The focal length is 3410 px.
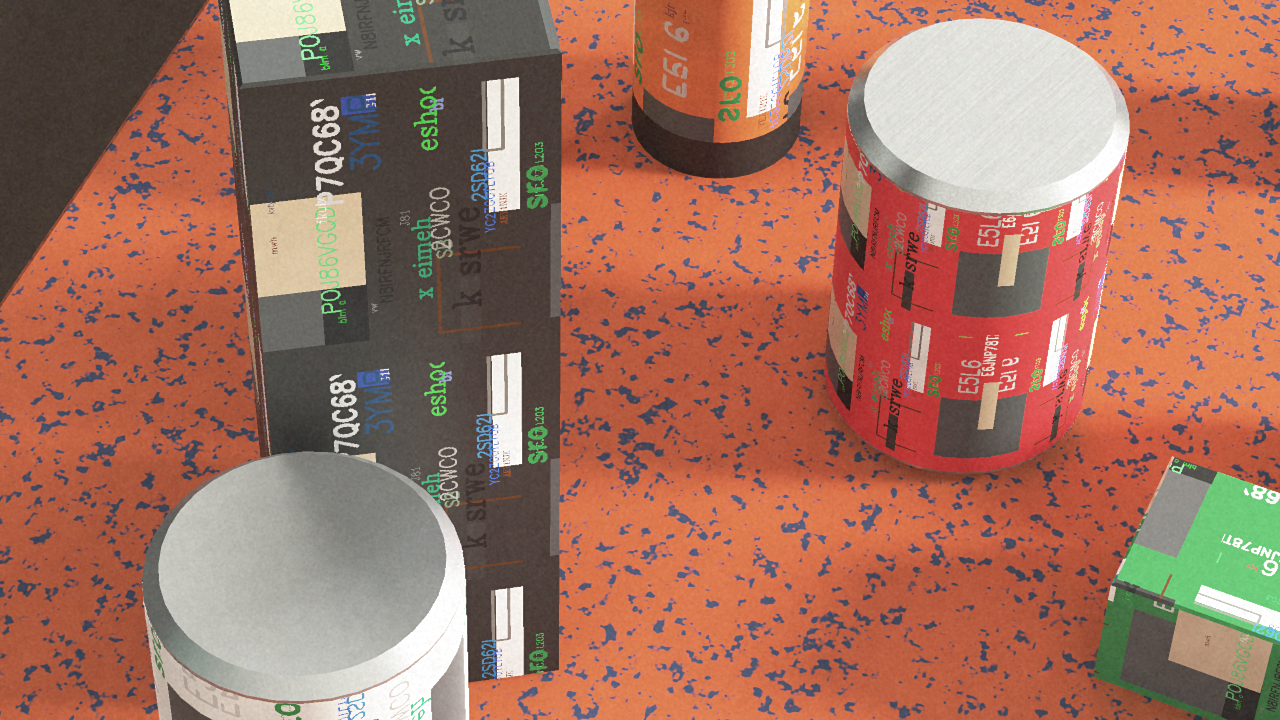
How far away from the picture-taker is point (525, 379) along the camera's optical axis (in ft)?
2.672

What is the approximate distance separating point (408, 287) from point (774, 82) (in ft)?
0.821

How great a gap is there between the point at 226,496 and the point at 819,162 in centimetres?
29.7

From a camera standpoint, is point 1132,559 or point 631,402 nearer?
point 1132,559

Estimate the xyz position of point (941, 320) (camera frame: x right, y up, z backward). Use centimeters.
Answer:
(8.0, 1.0, -90.2)

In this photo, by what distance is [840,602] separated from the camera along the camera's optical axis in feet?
3.015

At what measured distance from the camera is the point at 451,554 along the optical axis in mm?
787

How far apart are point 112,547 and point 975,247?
248 millimetres

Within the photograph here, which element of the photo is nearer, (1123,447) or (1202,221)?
(1123,447)

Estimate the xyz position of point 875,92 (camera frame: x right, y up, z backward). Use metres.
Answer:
(0.062, 0.070, -0.894)

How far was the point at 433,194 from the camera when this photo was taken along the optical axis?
0.764 m

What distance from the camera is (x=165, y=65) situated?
105.8cm

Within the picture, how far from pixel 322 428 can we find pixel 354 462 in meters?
0.015

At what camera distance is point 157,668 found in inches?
30.98

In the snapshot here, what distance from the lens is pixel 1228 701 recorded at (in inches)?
34.87

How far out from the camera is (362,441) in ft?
2.690

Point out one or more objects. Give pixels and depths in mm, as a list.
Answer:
- can (972, 243): 879 mm

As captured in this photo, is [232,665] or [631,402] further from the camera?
[631,402]
